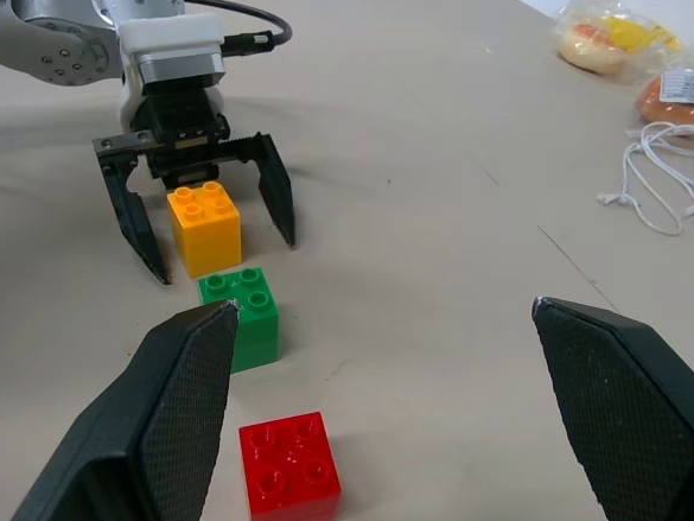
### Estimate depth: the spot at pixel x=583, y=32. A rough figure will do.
0.60 m

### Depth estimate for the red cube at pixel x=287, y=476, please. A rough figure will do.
0.16 m

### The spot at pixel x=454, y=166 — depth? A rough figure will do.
0.39 m

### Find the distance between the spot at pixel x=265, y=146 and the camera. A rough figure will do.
0.29 m

